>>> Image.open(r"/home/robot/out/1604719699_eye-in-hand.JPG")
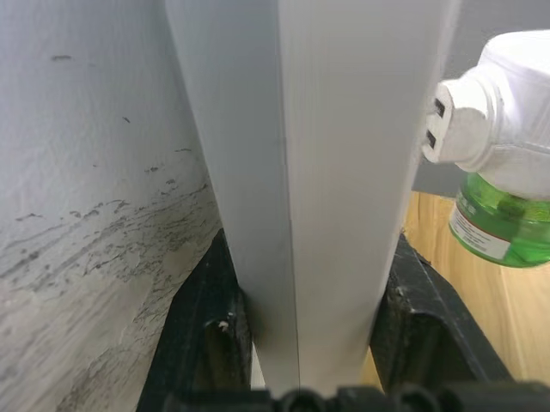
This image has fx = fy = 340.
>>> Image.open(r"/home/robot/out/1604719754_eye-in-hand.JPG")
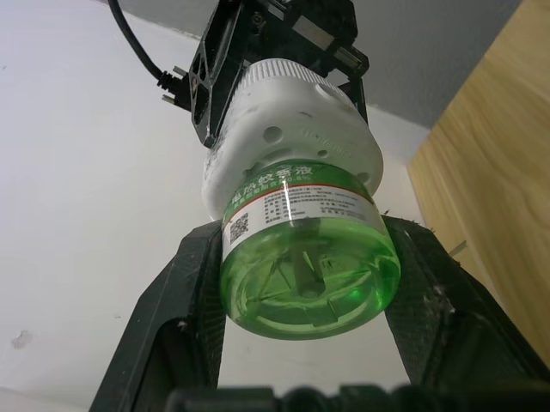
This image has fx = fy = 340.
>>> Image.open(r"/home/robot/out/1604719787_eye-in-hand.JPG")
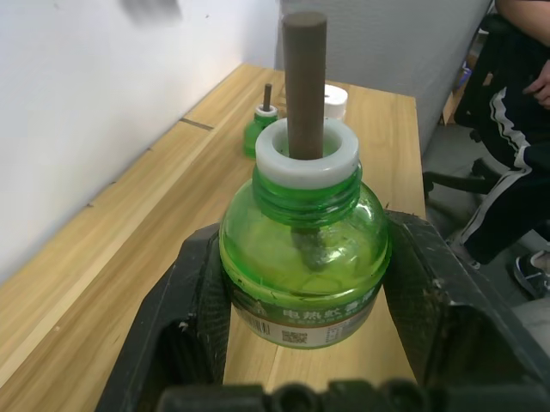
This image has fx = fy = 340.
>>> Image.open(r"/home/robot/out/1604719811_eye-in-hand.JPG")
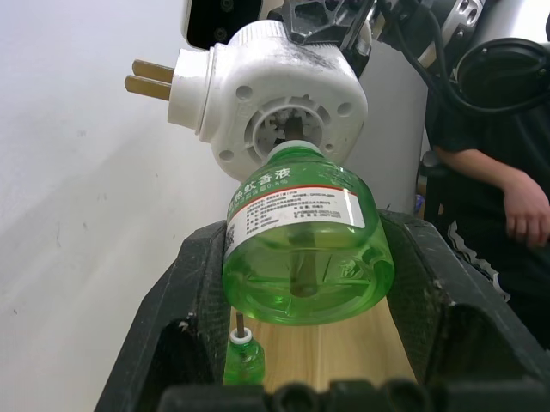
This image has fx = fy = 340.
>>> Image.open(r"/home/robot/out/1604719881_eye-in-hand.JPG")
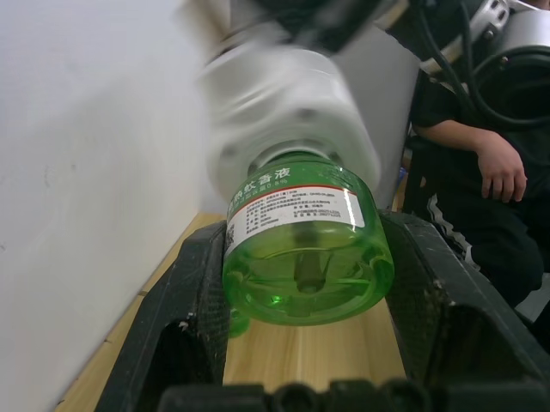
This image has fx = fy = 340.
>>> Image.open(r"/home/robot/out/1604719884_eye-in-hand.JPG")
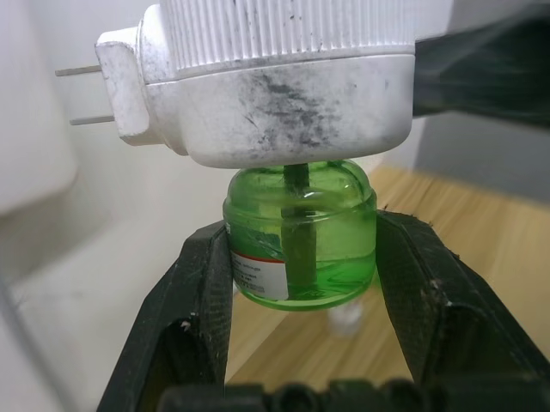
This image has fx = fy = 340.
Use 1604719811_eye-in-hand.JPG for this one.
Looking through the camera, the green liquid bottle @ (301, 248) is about 2.9 inches away.
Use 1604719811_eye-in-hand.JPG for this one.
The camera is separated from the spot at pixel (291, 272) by 3.1 inches.
